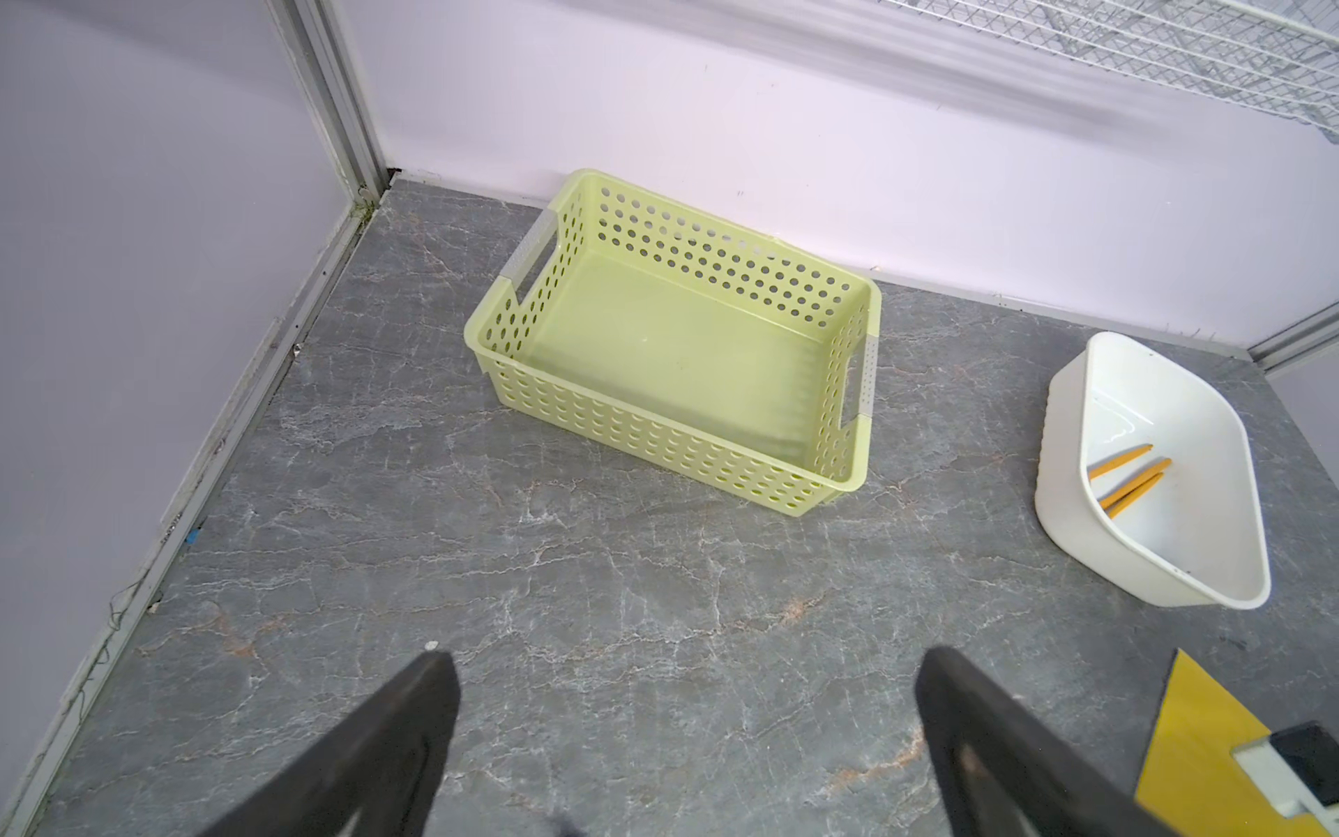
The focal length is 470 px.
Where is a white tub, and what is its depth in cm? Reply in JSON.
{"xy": [1132, 393], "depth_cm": 51.2}
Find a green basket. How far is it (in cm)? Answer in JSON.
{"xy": [685, 341], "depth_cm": 46.0}
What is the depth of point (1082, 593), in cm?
41.6
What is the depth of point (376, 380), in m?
0.384
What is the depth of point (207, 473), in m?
0.345
